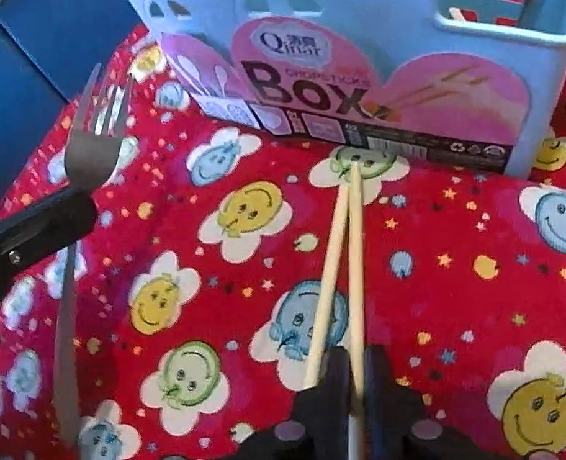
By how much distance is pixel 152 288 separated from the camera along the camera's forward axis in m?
0.168

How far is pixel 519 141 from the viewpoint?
0.394ft

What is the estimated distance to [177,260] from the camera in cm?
16.9

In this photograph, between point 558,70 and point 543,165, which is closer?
point 558,70

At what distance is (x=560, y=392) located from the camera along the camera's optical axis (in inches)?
3.47

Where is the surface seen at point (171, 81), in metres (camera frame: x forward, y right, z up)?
(0.269, -0.089, 0.114)

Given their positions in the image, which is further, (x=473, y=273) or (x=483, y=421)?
(x=473, y=273)

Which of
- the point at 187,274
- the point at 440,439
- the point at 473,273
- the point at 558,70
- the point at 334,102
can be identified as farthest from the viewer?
the point at 187,274

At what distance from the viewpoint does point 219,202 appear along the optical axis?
17.4cm

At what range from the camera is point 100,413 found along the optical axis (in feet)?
0.485

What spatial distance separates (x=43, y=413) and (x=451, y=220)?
0.225 m

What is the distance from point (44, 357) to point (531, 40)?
26.1 centimetres

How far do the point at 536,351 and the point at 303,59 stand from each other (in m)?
0.128

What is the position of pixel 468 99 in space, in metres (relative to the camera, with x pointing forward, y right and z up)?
(0.111, 0.060, 0.045)

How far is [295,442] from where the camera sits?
0.072 m

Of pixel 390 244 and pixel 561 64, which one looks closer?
pixel 561 64

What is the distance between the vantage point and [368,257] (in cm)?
13.3

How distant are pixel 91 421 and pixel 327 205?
148mm

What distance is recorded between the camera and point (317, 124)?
0.166m

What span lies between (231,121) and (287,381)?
14.2 centimetres

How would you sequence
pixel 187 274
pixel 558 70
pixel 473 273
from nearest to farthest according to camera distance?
pixel 558 70 → pixel 473 273 → pixel 187 274

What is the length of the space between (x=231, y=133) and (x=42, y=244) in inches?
4.40

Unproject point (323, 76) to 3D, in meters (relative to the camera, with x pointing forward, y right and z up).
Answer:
(0.131, 0.013, 0.056)
